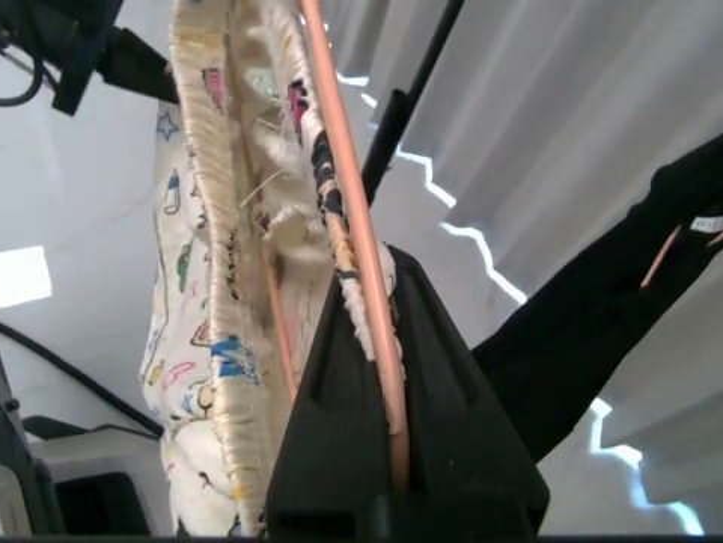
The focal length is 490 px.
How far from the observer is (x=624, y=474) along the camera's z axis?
1.365 m

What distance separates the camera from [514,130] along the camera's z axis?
4.599ft

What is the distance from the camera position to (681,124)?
1.013 m

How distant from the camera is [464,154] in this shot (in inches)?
63.62

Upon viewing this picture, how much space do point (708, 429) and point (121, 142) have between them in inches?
70.89

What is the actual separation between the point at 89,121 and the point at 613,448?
6.126 feet

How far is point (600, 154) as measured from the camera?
1.197m

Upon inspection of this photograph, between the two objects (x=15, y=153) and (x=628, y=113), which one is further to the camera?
(x=15, y=153)

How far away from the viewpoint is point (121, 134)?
1.510 meters

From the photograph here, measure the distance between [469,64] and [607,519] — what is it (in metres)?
1.328

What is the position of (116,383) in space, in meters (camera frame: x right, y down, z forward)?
(-0.571, 0.262, 1.098)

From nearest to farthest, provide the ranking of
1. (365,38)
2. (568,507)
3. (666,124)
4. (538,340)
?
(538,340) < (666,124) < (568,507) < (365,38)

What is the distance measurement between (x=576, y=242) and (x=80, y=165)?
1437 millimetres

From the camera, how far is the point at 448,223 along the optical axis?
1712 mm

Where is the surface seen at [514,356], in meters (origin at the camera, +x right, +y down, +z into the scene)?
(0.195, 0.109, 0.633)

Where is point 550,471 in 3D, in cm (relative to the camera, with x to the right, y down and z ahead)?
(50.2, 53.1, 131.3)

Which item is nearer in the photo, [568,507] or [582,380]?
[582,380]

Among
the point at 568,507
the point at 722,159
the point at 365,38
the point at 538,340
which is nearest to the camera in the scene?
the point at 722,159

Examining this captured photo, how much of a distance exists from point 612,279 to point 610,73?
0.785 meters

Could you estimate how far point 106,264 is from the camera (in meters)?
1.251

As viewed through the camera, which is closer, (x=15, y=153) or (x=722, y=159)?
(x=722, y=159)

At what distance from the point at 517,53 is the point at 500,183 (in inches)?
15.00

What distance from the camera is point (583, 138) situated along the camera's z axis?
1.221 metres
